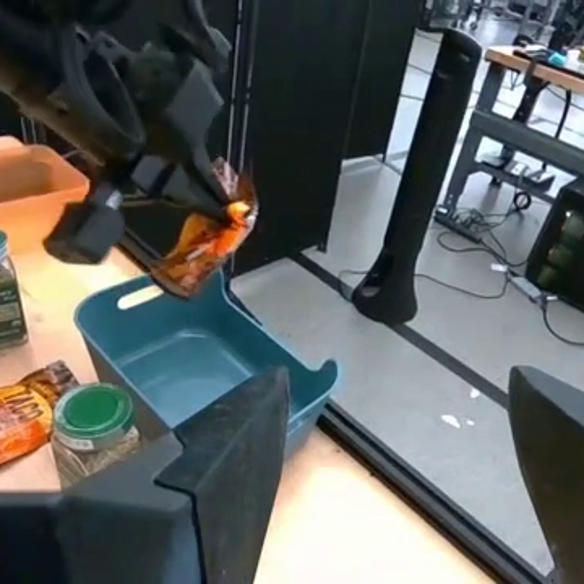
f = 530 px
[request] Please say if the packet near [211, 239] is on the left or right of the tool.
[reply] Left.
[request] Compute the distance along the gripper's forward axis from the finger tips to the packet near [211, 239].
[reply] 11.1 inches.
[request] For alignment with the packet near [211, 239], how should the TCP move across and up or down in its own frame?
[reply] 4.4 inches to the left / 1.7 inches down.
